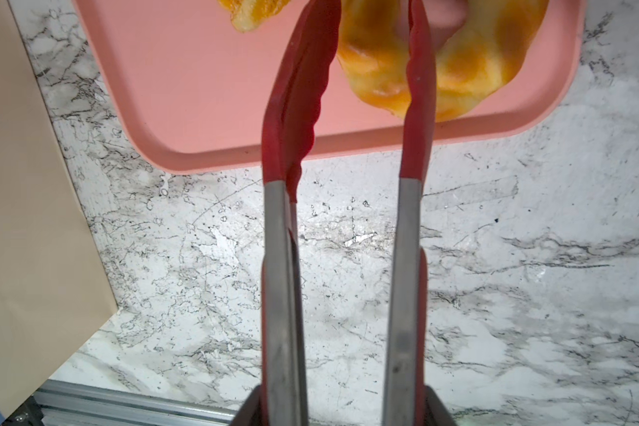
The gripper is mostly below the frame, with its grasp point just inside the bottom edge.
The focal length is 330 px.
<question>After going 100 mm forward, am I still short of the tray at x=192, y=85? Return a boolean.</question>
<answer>true</answer>
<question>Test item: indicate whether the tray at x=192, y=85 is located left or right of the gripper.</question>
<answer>left</answer>
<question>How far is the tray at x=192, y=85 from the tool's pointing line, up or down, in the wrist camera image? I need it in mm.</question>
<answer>63 mm up</answer>
